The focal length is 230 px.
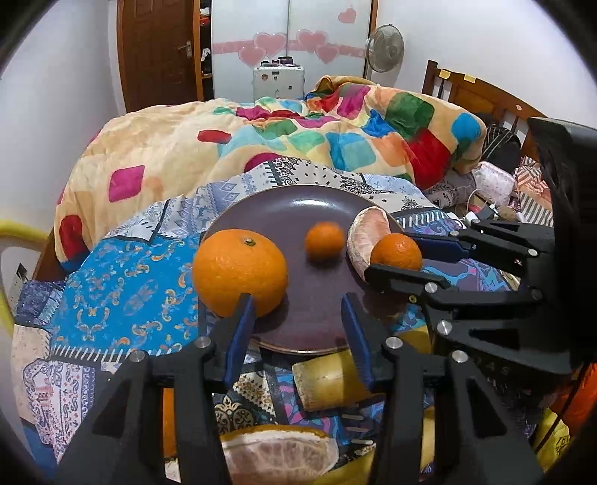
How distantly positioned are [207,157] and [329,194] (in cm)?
29.2

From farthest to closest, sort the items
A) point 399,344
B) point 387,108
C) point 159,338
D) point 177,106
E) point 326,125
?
point 177,106 > point 387,108 > point 326,125 > point 159,338 > point 399,344

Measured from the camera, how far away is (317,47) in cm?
141.0

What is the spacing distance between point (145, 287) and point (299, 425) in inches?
6.91

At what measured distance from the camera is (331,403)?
105 millimetres

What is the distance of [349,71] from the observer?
1.619 meters

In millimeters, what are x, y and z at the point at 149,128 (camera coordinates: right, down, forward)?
(-419, -313, 481)

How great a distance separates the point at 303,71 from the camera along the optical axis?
1.270 metres

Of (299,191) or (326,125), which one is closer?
(299,191)

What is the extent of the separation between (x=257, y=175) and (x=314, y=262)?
21.7 cm

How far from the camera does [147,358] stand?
0.196 ft

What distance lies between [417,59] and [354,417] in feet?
6.436

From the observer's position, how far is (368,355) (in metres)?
0.074

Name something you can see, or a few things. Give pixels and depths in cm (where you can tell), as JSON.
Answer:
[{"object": "big orange", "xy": [241, 272], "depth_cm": 13.0}, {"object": "bright blanket", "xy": [261, 134]}, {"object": "plate", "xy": [299, 203], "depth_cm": 25.6}]

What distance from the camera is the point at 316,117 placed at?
79.1cm

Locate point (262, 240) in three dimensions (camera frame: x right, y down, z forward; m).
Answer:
(-0.024, 0.000, 0.152)

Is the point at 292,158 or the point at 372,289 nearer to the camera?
the point at 372,289

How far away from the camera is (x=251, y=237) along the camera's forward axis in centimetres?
14.8
